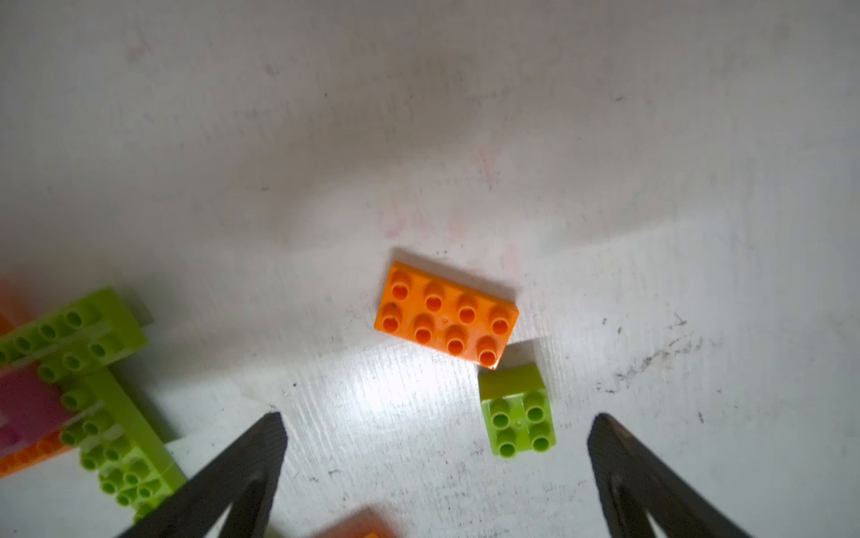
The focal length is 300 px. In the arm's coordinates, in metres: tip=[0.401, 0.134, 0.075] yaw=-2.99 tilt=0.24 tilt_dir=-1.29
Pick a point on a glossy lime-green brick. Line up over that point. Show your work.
Glossy lime-green brick: at (123, 451)
Spot straight below the gripper: (437, 346)
Error right in the image ≈ -0.168 m
Error up in the image ≈ -0.056 m
Image right, in the arm's axes = (cos(yaw), sin(yaw)) = (cos(-2.99), sin(-2.99)) = (-0.989, -0.151)
Image up, in the arm's axes = (-sin(yaw), cos(yaw)) = (0.151, -0.989)
Move = error right × image right + error up × image up = -0.168 × (-0.989, -0.151) + (-0.056) × (0.151, -0.989) = (0.158, 0.081) m
Goal = tip + move = (0.401, 0.134) + (0.158, 0.081) = (0.559, 0.215) m
Distance to move = √(0.158² + 0.081²) = 0.178 m
Lined up already (within 0.02 m)? 0.178 ≥ 0.02, so no
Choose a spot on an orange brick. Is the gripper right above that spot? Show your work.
Orange brick: at (440, 314)
Spot straight below the gripper: (437, 346)
Error right in the image ≈ 0.000 m
Error up in the image ≈ 0.016 m
Image right, in the arm's axes = (cos(yaw), sin(yaw)) = (cos(-2.99), sin(-2.99)) = (-0.989, -0.151)
Image up, in the arm's axes = (-sin(yaw), cos(yaw)) = (0.151, -0.989)
Move = error right × image right + error up × image up = 0.000 × (-0.989, -0.151) + 0.016 × (0.151, -0.989) = (0.002, -0.016) m
Goal = tip + move = (0.401, 0.134) + (0.002, -0.016) = (0.403, 0.118) m
Distance to move = √(0.002² + (-0.016)²) = 0.016 m
Lined up (within 0.02 m)? 0.016 < 0.02, so yes
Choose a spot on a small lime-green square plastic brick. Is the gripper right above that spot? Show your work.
Small lime-green square plastic brick: at (515, 402)
Spot straight below the gripper: (437, 346)
Error right in the image ≈ 0.038 m
Error up in the image ≈ -0.023 m
Image right, in the arm's axes = (cos(yaw), sin(yaw)) = (cos(-2.99), sin(-2.99)) = (-0.989, -0.151)
Image up, in the arm's axes = (-sin(yaw), cos(yaw)) = (0.151, -0.989)
Move = error right × image right + error up × image up = 0.038 × (-0.989, -0.151) + (-0.023) × (0.151, -0.989) = (-0.041, 0.017) m
Goal = tip + move = (0.401, 0.134) + (-0.041, 0.017) = (0.360, 0.151) m
Distance to move = √((-0.041)² + 0.017²) = 0.044 m
Lined up (within 0.02 m)? 0.044 ≥ 0.02, so no
